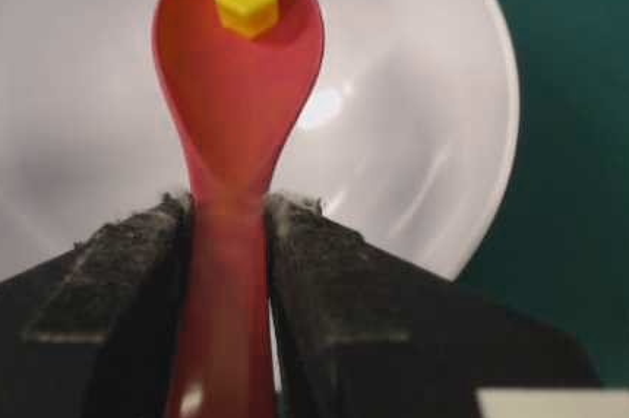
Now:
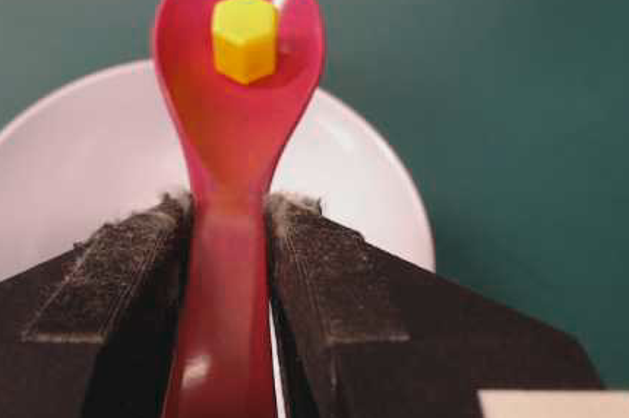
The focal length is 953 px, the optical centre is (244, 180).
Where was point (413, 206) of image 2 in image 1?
[487, 8]
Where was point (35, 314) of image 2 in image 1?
on the gripper
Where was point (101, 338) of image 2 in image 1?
on the gripper
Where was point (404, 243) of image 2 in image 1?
[475, 58]
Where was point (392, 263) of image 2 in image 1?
on the gripper
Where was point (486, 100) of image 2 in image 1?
out of view
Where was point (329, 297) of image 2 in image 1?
on the gripper
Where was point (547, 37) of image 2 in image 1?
out of view
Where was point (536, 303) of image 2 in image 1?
out of view
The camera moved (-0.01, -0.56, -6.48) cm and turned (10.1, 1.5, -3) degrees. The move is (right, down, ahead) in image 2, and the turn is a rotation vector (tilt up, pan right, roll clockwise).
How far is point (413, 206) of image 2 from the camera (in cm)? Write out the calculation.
Same point in image 1: (487, 8)
Lens distortion: small
Corrected for the turn = (487, 8) rotated by (-10.1, -1.5, 3) degrees = (461, 190)
Parallax in x = 461 − 413 = 48 px
Pixels from centre = 461 − 244 = 217 px
Depth = (focal length × move right − pixels from centre × move ahead) ÷ parallax = (953 × (-0.01) − 217 × (-6.48)) ÷ 48 = (-9.53 − (-1406.16)) ÷ 48 = 1396.63 ÷ 48 = 29.1 cm
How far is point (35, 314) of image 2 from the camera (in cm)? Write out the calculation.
Same point in image 1: it moves with the camera, so can't triangulate
Estimated depth ≈ 9.7 cm
